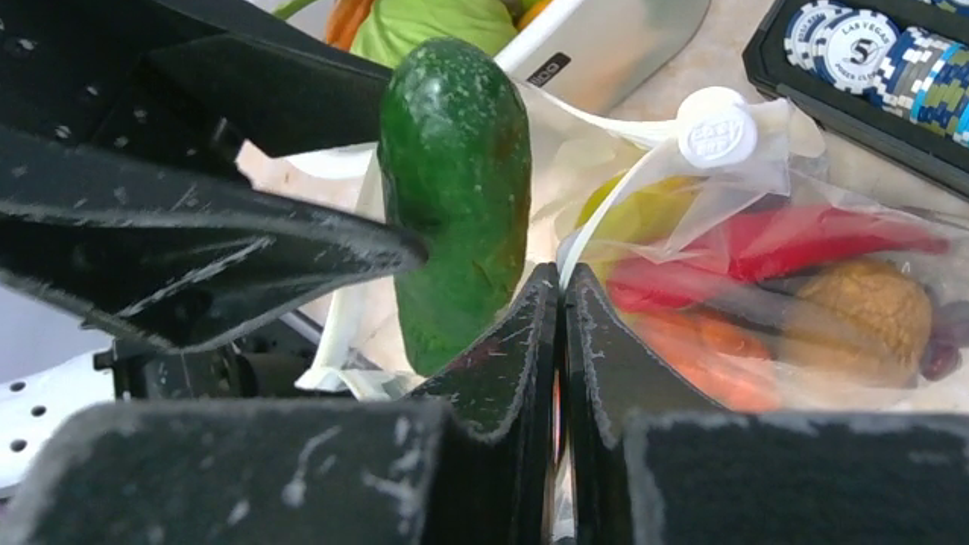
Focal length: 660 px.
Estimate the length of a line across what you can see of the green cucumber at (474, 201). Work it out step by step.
Actual span: about 3.8 cm
Edges: (385, 213), (529, 195)
Apparent span = sqrt((529 - 385)^2 + (213 - 195)^2) = 145 px
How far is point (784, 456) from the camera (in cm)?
3.2
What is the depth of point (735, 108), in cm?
13.2
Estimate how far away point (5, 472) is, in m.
0.363
